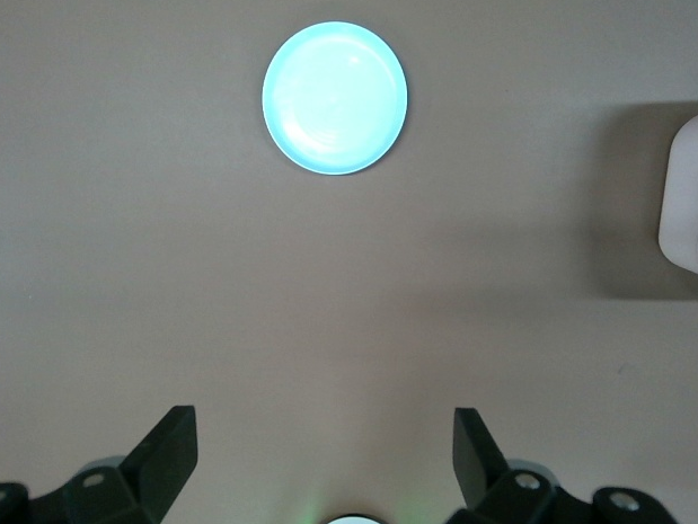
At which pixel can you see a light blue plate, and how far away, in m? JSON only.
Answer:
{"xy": [335, 97], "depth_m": 0.565}

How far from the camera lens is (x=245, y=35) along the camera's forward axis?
22.21 inches

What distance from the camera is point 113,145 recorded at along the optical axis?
1.979 ft

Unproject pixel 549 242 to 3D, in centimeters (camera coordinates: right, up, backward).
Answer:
(27.2, 2.6, -59.0)

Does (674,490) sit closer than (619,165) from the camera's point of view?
No

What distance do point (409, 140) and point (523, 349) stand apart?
13.25 inches

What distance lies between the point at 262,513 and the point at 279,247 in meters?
0.443

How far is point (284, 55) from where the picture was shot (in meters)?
0.553

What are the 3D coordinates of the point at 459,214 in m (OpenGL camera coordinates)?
(0.149, 0.064, -0.590)

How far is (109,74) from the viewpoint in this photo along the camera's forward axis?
0.585m

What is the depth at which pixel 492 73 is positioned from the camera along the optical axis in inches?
21.78

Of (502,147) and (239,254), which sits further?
(239,254)

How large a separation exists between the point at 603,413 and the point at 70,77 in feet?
2.911

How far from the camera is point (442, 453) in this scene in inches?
26.08

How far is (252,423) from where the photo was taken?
67.4 centimetres

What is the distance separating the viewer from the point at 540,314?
0.610 meters

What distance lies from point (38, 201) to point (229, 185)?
282mm

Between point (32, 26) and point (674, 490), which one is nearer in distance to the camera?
point (32, 26)
